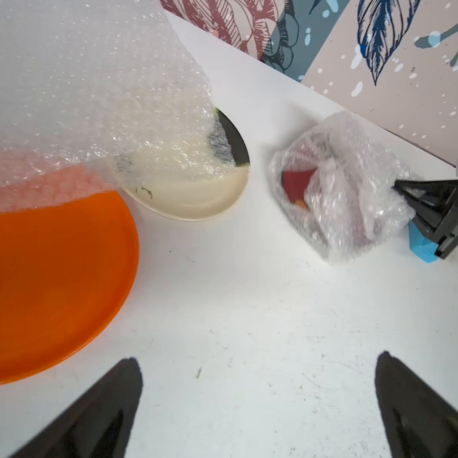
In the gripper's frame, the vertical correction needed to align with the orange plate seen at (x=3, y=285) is 0.024 meters down.
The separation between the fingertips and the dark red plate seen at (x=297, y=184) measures 0.268 meters.
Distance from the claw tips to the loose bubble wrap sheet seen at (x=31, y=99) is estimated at 0.238 meters.
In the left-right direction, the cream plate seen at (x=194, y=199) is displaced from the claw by 0.065 meters left.
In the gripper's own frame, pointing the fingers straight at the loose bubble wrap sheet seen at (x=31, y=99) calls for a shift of 0.169 meters left and 0.080 meters up.
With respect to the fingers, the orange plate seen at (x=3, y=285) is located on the left.
